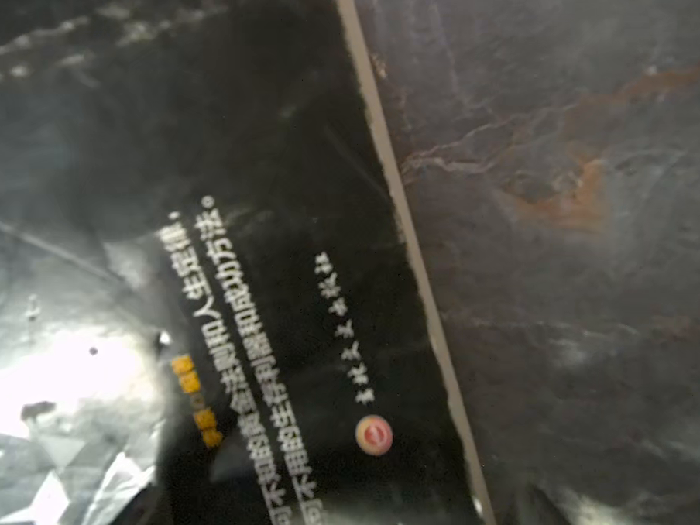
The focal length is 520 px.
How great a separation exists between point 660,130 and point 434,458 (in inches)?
2.56

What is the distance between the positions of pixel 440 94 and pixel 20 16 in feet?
0.25

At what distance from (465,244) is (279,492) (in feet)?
0.19

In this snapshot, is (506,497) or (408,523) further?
(506,497)

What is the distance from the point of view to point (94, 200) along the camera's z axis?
8.1 centimetres

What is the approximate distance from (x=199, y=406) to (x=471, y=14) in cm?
8.7

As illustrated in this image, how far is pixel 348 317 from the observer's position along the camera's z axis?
0.09m

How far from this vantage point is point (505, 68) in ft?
0.33

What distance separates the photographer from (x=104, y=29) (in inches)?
2.93

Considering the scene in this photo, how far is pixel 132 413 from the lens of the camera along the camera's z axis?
90 millimetres

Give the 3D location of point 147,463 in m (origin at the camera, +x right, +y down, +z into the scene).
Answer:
(-0.035, 0.032, 0.092)

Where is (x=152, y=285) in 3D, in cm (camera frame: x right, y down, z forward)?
(-3.3, 0.3, 8.5)

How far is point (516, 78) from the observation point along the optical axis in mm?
101

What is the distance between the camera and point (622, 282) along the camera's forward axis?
98 mm

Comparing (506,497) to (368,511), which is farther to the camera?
(506,497)

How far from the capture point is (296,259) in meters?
0.09

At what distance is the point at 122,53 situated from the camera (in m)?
0.07

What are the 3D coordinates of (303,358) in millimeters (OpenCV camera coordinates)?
(-8, 15, 88)

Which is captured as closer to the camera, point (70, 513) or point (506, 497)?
point (70, 513)
